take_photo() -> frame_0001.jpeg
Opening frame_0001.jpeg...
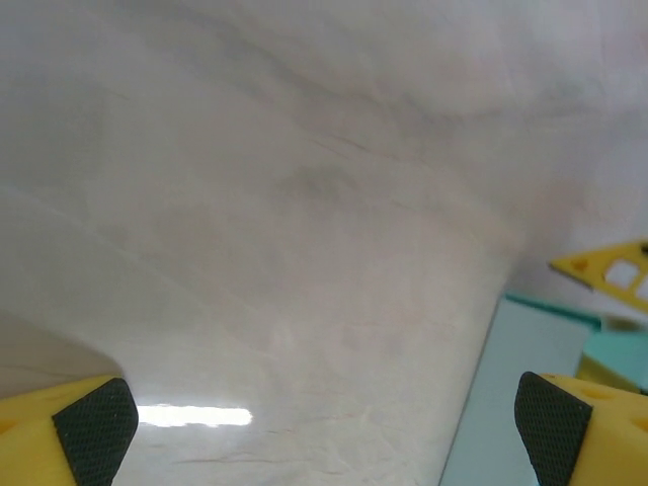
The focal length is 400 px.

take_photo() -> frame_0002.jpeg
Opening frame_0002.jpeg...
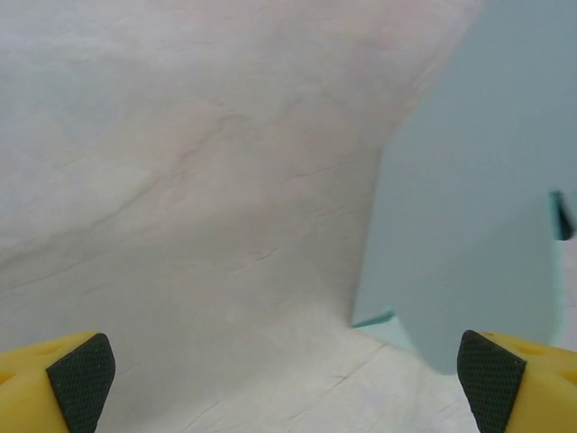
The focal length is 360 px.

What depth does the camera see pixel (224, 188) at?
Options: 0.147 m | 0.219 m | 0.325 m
0.219 m
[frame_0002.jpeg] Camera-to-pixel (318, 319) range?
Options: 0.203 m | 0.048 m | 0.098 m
0.203 m
